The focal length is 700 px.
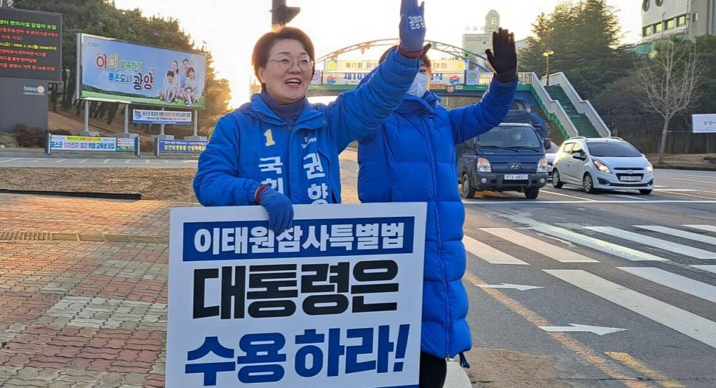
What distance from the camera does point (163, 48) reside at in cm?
4183

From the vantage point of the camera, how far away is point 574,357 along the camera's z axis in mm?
4996

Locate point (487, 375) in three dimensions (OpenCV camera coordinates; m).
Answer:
(0.85, 1.19, 4.62)

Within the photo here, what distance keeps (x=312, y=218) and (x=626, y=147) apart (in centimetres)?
1905

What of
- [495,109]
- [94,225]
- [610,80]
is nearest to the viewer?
[495,109]

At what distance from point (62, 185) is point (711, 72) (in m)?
47.4

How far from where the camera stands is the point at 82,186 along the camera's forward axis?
1695cm

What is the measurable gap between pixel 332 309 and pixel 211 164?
2.30ft

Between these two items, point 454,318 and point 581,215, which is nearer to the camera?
point 454,318

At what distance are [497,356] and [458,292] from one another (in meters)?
2.38

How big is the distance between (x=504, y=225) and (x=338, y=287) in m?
10.2

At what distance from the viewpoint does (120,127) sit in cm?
6015

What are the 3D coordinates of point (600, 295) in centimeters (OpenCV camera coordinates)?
(240, 100, 695)

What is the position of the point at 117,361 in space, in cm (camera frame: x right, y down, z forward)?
(-148, 102, 429)

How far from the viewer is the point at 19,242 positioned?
854 centimetres

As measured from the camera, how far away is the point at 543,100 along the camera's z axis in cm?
5918

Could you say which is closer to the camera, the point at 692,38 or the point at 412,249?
the point at 412,249

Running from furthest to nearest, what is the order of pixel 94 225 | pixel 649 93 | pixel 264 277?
pixel 649 93 > pixel 94 225 > pixel 264 277

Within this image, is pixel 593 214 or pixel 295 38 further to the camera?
pixel 593 214

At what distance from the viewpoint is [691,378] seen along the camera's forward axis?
15.0ft

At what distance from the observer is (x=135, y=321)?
5.27m

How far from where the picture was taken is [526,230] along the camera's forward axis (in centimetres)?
1185

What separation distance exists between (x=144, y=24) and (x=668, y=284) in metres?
61.0
